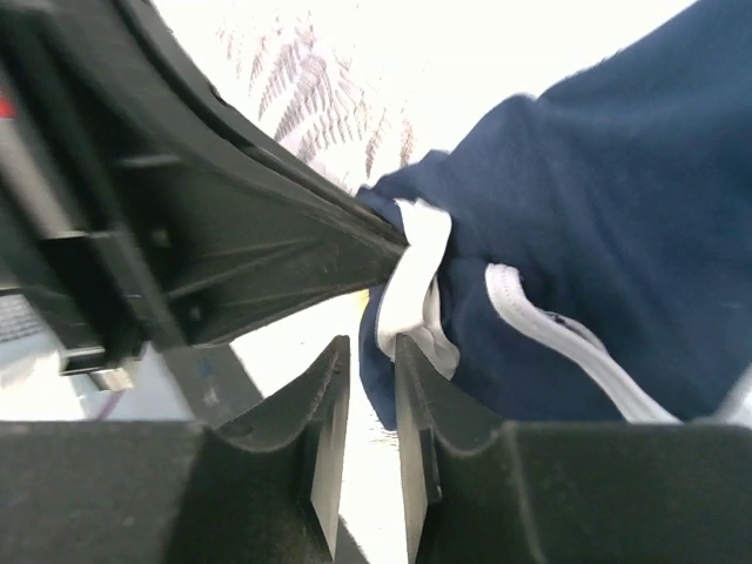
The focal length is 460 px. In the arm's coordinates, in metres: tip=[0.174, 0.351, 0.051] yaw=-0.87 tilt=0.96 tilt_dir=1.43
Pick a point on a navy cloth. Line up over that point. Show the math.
Navy cloth: at (604, 187)
Going straight down, the gripper lands at: (380, 343)
Gap right in the picture ~ 0.059 m
Gap up in the picture ~ 0.051 m
Picture right, in the arm's axes = (cos(yaw), sin(yaw)) = (cos(-0.87), sin(-0.87)) = (0.645, -0.764)
Picture up, in the arm's axes = (-sin(yaw), cos(yaw)) = (0.764, 0.645)
Move = gap right * picture right + gap up * picture up = 0.059 * (0.645, -0.764) + 0.051 * (0.764, 0.645) = (0.077, -0.012) m
Goal = tip + move = (0.174, 0.351) + (0.077, -0.012) = (0.251, 0.339) m
Distance to move = sqrt(0.077**2 + (-0.012)**2) = 0.078 m
Lined up before moving (within 0.02 m)? 0.078 >= 0.02, so no
